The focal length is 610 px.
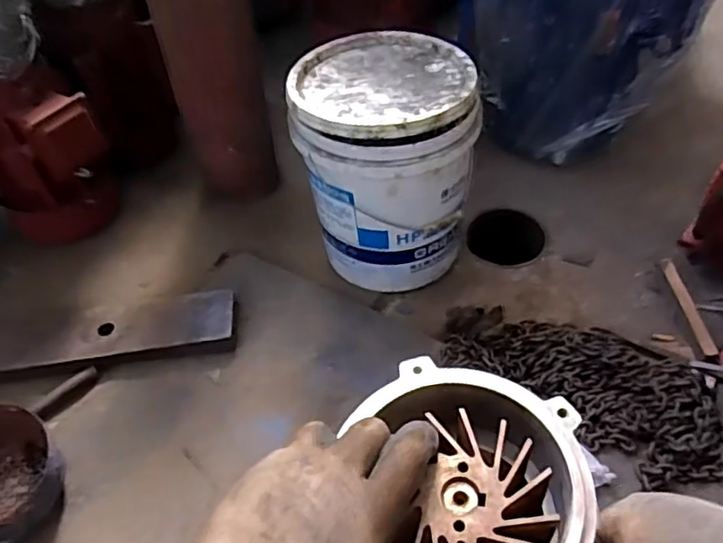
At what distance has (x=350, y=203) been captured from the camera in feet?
3.05

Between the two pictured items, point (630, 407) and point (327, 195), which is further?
point (327, 195)

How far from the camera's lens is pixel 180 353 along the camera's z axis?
3.237ft

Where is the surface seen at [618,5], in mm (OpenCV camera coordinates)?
(451, -466, 1046)

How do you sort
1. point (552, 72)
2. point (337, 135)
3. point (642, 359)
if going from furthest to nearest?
point (552, 72) → point (642, 359) → point (337, 135)

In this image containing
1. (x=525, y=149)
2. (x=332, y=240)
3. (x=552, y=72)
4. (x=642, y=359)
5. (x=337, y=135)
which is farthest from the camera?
(x=525, y=149)

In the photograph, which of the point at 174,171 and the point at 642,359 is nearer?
the point at 642,359

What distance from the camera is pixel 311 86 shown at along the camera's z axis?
3.077 feet

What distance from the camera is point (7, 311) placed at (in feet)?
3.59

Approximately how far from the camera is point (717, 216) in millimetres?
992

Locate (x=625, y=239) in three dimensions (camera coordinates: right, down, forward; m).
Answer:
(0.505, -0.060, 1.142)

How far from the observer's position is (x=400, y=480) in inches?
13.15

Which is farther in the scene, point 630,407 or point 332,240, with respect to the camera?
point 332,240

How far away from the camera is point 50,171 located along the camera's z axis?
3.302ft

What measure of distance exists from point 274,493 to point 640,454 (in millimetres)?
674

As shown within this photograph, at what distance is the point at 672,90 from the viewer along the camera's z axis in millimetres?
1250

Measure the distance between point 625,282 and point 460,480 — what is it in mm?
839

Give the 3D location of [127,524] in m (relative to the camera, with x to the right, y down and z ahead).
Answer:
(-0.308, 0.334, 0.824)

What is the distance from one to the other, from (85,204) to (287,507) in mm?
997

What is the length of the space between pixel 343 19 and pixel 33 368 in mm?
1030

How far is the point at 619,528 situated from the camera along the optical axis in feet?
1.37

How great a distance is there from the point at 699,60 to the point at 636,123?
84.2cm

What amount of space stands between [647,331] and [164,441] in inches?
31.05
